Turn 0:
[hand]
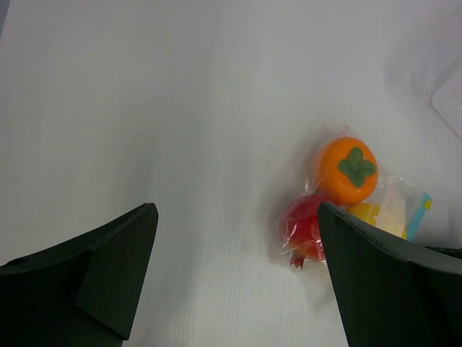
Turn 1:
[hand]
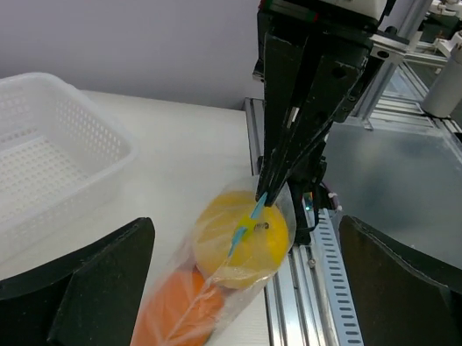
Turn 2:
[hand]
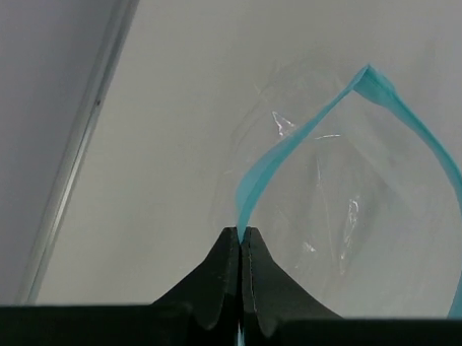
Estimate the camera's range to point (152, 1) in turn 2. about 39.9 cm
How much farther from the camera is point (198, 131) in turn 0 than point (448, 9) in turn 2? 8.9 cm
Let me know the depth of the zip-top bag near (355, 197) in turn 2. about 29.1 cm
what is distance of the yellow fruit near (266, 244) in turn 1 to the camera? about 25.2 cm
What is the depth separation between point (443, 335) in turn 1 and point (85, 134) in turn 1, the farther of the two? about 48.1 cm
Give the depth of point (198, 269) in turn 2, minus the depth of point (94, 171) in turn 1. -45.8 cm
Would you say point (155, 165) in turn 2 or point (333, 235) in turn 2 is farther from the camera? point (155, 165) in turn 2
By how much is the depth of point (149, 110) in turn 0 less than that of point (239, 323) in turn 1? 7.6 cm
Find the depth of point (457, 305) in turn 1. about 6.4 cm
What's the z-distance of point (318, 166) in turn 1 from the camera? about 49.8 cm
